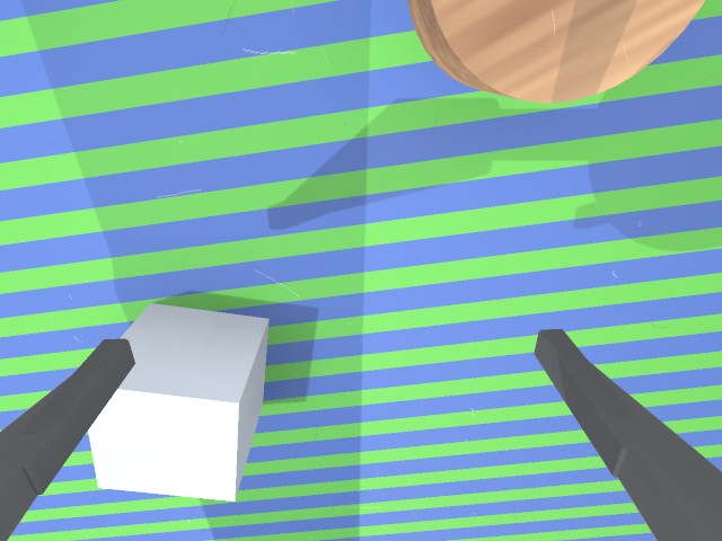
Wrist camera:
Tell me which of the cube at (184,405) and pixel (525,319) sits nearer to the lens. the cube at (184,405)
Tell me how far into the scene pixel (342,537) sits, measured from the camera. 23.4 centimeters
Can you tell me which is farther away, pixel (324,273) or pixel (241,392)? pixel (324,273)
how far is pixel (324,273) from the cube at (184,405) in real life 6.5 centimeters
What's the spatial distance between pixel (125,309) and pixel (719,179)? 22.3 centimeters
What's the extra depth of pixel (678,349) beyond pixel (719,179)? 3.2 centimeters
